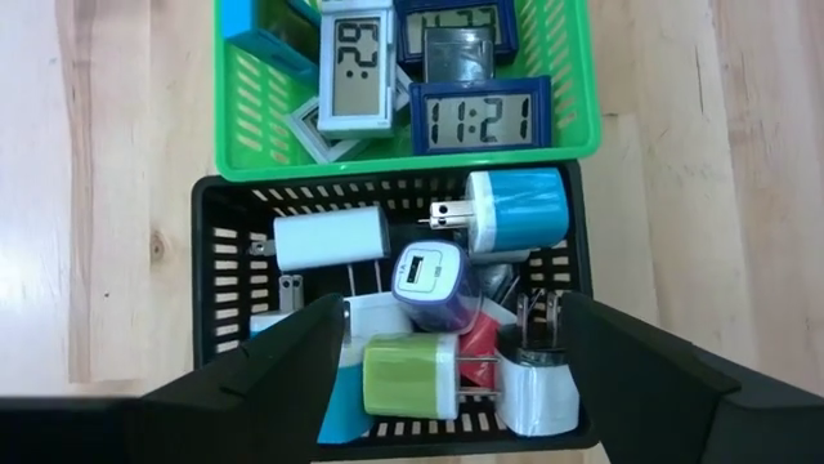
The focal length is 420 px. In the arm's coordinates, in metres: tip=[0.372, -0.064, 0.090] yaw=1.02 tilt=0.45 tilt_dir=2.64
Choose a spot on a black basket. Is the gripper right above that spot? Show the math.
Black basket: pixel (236, 208)
Spot straight below the gripper: (446, 298)
Gap right in the picture ≈ -0.090 m
Gap up in the picture ≈ 0.038 m
Picture right, in the arm's axes = (cos(yaw), sin(yaw)) = (cos(1.02), sin(1.02)) = (0.523, 0.852)
Picture up, in the arm's axes = (-sin(yaw), cos(yaw)) = (-0.852, 0.523)
Move = gap right × picture right + gap up × picture up = -0.090 × (0.523, 0.852) + 0.038 × (-0.852, 0.523) = (-0.079, -0.057) m
Goal = tip + move = (0.372, -0.064) + (-0.079, -0.057) = (0.293, -0.121) m
Length of the move = √((-0.079)² + (-0.057)²) = 0.097 m
Lined up (within 0.02 m)? 0.097 ≥ 0.02, so no
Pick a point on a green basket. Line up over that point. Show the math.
Green basket: pixel (262, 154)
Spot straight below the gripper: (446, 298)
Gap right in the picture ≈ -0.082 m
Gap up in the picture ≈ 0.065 m
Picture right, in the arm's axes = (cos(yaw), sin(yaw)) = (cos(1.02), sin(1.02)) = (0.523, 0.852)
Picture up, in the arm's axes = (-sin(yaw), cos(yaw)) = (-0.852, 0.523)
Move = gap right × picture right + gap up × picture up = -0.082 × (0.523, 0.852) + 0.065 × (-0.852, 0.523) = (-0.098, -0.036) m
Goal = tip + move = (0.372, -0.064) + (-0.098, -0.036) = (0.274, -0.100) m
Length of the move = √((-0.098)² + (-0.036)²) = 0.104 m
Already lined up (within 0.02 m)? 0.104 ≥ 0.02, so no
